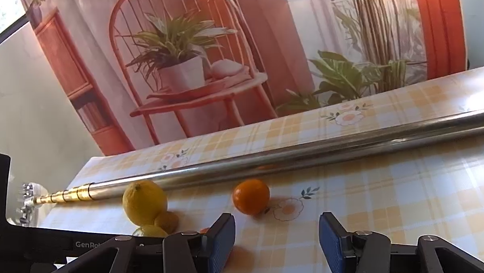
> To pick up the orange located at [251, 197], how wide is it across, in mm? Reply in plain English.
In reality, the orange located at [251, 197] is 39 mm wide.
> In the actual world, the lemon located at [143, 198] is how far from the orange located at [251, 197], in mm? Reply in plain English.
Measured in 3D, the distance from the lemon located at [143, 198] to the orange located at [251, 197] is 127 mm.
